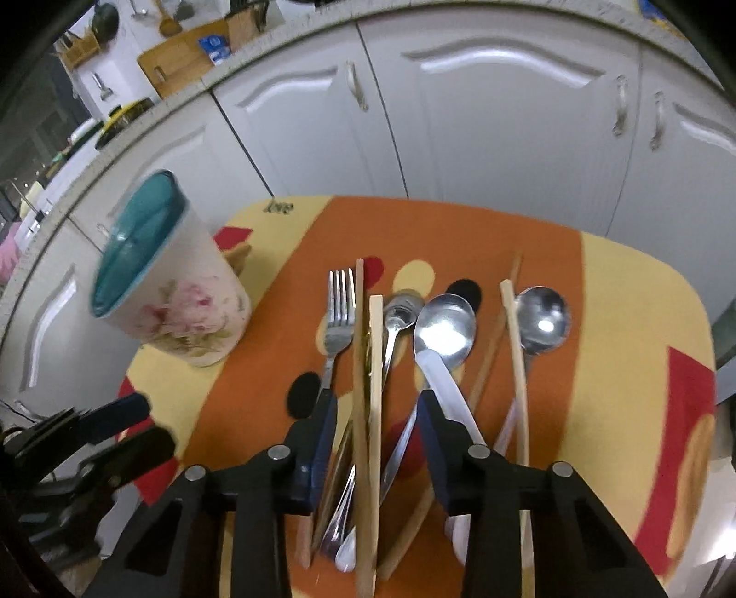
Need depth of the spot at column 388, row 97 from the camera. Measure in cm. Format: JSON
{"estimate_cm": 38.7}
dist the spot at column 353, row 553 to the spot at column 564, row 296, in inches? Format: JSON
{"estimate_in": 8.5}
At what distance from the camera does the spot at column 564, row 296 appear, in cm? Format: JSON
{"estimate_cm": 16.8}
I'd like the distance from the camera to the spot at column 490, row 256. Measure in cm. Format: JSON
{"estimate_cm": 20.2}
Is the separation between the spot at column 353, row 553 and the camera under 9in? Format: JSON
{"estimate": true}
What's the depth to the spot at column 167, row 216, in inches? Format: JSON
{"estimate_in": 5.6}
